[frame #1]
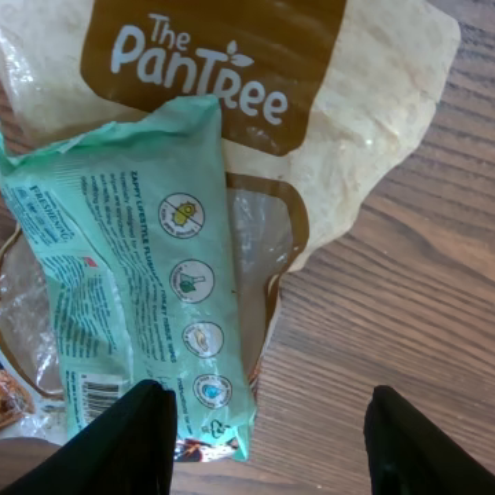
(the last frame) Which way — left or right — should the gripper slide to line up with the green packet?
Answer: left
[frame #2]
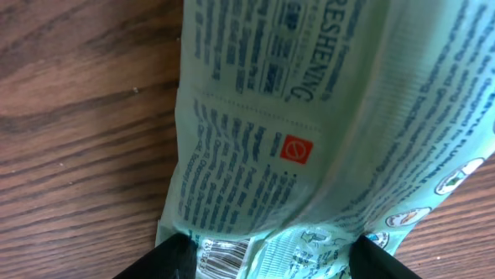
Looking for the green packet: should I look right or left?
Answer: right
